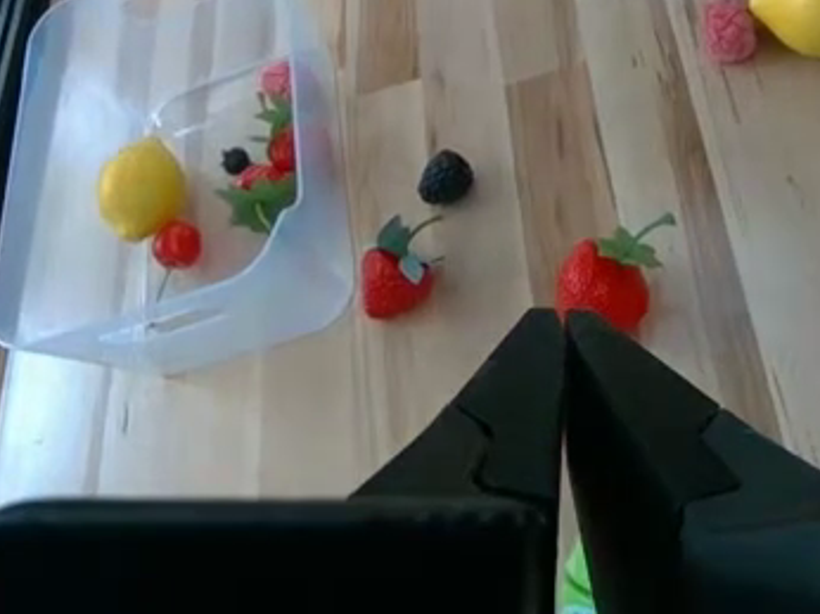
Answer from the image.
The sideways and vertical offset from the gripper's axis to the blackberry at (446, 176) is 37mm to the left and 47mm down.
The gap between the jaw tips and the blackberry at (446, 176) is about 245mm.
